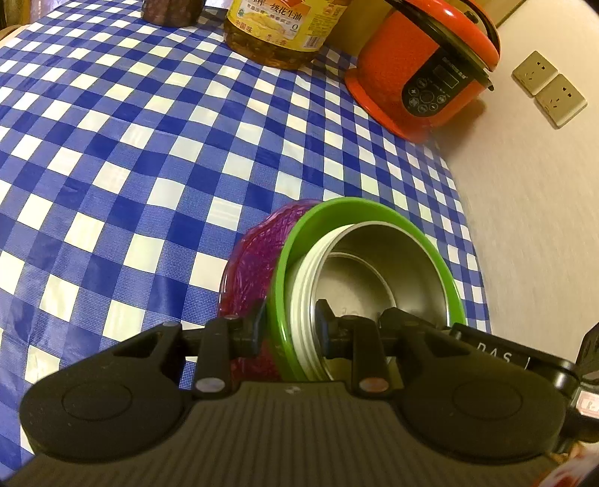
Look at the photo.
Query: If I'm looking through this camera, how far away is the spot at (308, 267), in cm? A rough figure will do. Digits only.
Result: 14
Query: Depth-wise, the spot at (482, 43) or the spot at (83, 224): which comes first?
Result: spot at (83, 224)
Query: What's the depth to the spot at (189, 171), in cm? A rough figure will do. Digits only.
Result: 24
Query: Which of these is closer to the viewer: the spot at (219, 53) or the spot at (72, 103)?
Result: spot at (72, 103)
Query: Tell me the distance from the viewpoint to the spot at (290, 344). Give it in cm. A rough figure will do. Digits only.
Result: 12
Query: Measure the spot at (219, 53) to the spot at (72, 103), straight line. Give it in cm. A rough figure will do. Digits only.
Result: 23
